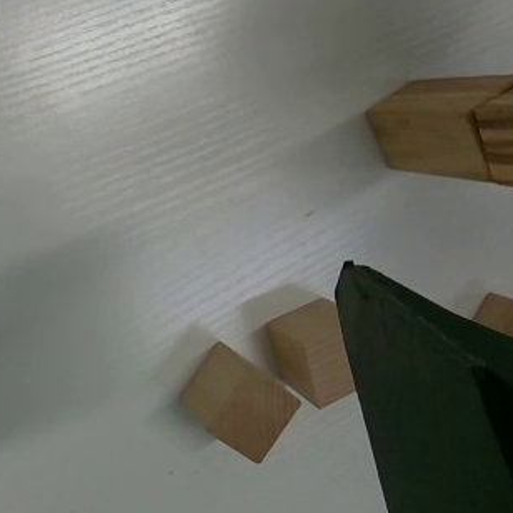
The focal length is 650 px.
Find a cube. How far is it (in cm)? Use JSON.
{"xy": [502, 313], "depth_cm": 30.7}
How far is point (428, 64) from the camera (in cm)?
28.9
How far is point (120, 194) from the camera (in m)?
0.249
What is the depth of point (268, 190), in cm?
27.0
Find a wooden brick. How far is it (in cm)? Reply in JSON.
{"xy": [242, 405], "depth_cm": 24.6}
